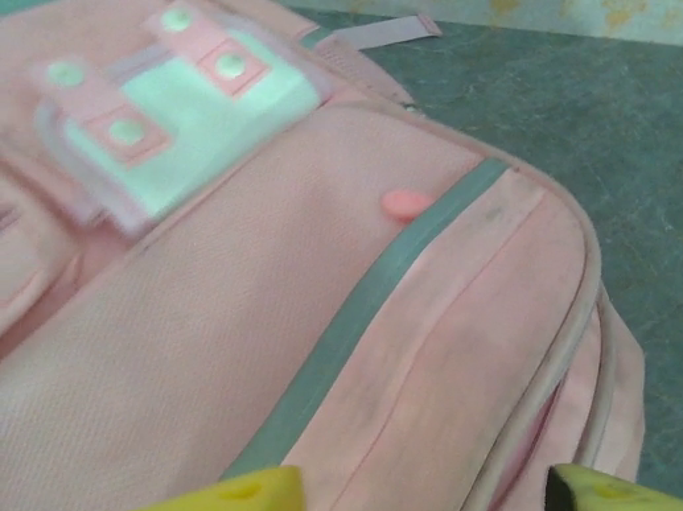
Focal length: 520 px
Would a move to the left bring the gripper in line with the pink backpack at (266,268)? yes
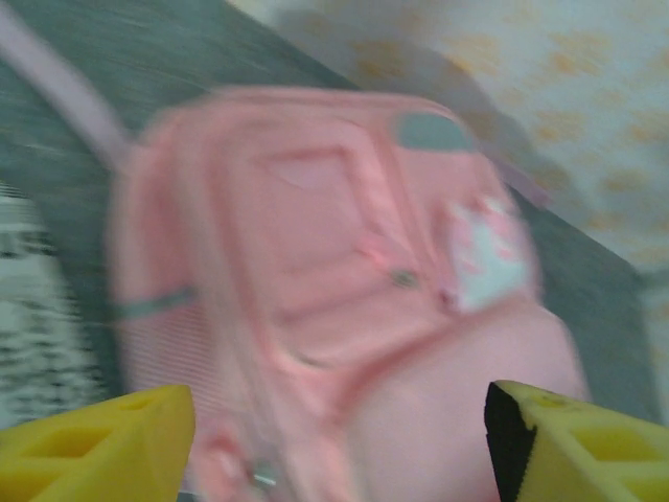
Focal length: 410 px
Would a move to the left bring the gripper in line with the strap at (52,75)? yes
